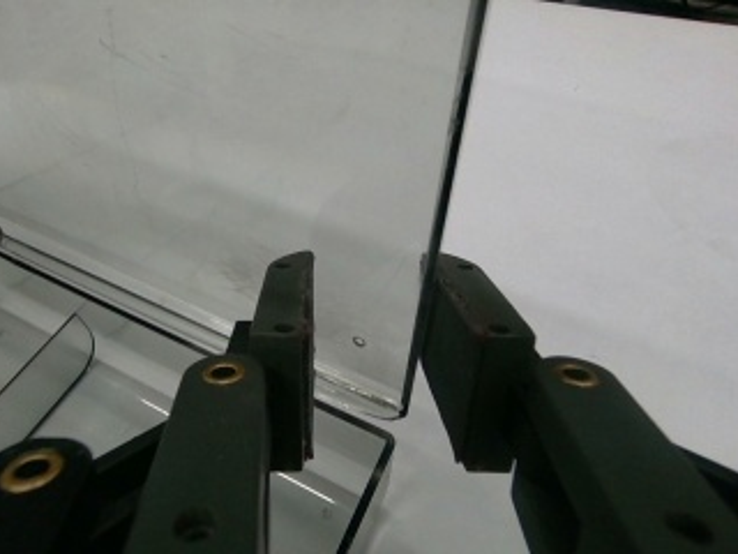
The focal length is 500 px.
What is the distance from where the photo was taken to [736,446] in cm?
16.8

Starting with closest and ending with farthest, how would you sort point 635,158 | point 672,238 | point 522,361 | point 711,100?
point 522,361 → point 672,238 → point 635,158 → point 711,100

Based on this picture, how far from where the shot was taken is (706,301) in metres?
0.20

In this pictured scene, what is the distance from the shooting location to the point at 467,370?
0.08m

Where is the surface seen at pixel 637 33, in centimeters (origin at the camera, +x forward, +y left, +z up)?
(32.7, -16.7, 15.2)

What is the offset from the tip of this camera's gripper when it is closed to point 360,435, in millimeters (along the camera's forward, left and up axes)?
(14, 1, -31)

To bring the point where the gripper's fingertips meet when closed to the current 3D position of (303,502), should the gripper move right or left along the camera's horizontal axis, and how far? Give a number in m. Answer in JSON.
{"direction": "left", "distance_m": 0.020}

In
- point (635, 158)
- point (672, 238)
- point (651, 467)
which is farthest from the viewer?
point (635, 158)

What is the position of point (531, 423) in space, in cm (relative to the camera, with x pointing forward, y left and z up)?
(7.1, -2.2, -2.0)

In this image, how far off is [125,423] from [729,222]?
25.7 cm

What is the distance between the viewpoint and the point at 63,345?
16.8 centimetres

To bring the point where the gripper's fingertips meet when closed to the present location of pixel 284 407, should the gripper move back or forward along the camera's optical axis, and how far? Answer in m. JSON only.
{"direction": "back", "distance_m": 0.039}

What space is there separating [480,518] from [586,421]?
0.11 metres

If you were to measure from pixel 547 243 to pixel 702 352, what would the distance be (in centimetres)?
6.7

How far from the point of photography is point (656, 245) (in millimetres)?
219

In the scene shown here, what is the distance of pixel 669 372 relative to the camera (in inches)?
7.22

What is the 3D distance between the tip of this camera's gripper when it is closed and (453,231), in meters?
0.12

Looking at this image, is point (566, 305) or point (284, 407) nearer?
point (284, 407)

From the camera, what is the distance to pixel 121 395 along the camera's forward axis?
175 mm

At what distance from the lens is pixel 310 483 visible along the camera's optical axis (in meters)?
0.16

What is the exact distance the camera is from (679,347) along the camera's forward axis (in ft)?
0.62

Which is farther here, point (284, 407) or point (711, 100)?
point (711, 100)

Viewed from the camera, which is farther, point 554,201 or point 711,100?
point 711,100

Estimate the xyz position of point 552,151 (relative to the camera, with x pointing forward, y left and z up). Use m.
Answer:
(0.257, -0.090, 0.063)

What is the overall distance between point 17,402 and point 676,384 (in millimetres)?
225

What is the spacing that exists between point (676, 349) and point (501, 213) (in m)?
0.09

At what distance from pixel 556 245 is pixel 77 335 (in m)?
0.19
